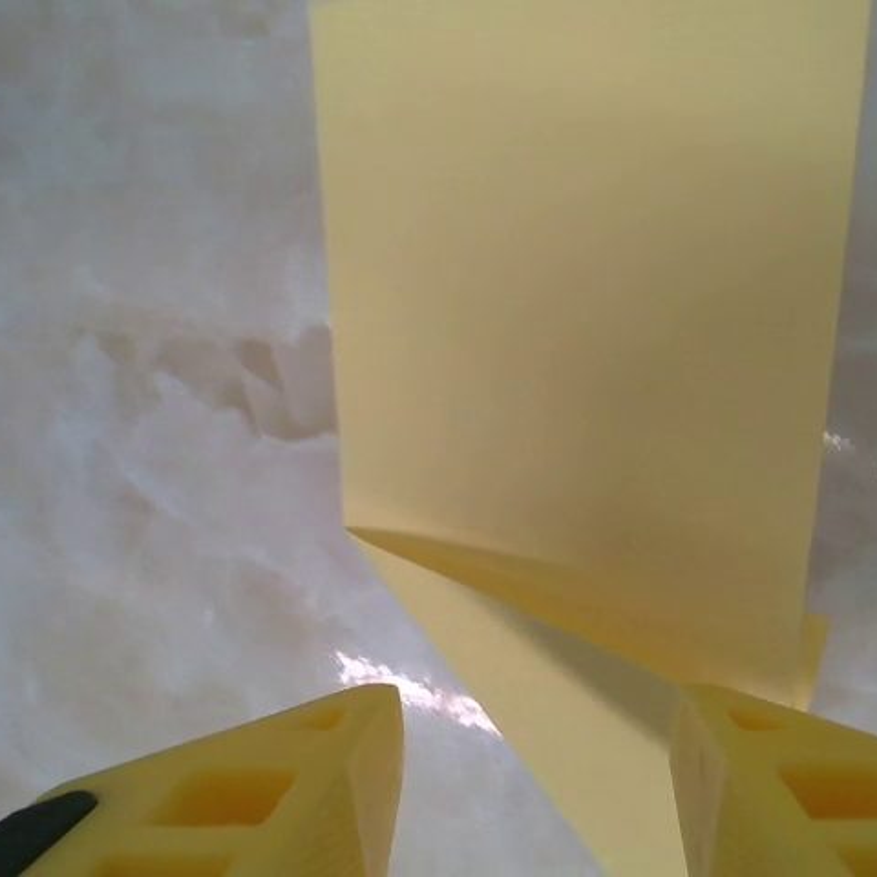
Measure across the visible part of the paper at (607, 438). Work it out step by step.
Actual size ≈ 9.7 cm
Endpoints: (340, 438), (821, 438)
Size in the image = 821 - 340 = 481 px
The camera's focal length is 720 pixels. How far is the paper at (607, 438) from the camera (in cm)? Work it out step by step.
Distance = focal length × actual size / size in the image = 720 × 9.7 / 481 = 14.5 cm
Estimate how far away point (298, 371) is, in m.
0.154
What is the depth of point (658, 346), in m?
0.137
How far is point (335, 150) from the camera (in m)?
0.149
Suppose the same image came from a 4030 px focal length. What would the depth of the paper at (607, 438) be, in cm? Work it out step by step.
Distance = focal length × actual size / size in the image = 4030 × 9.7 / 481 = 81.3 cm
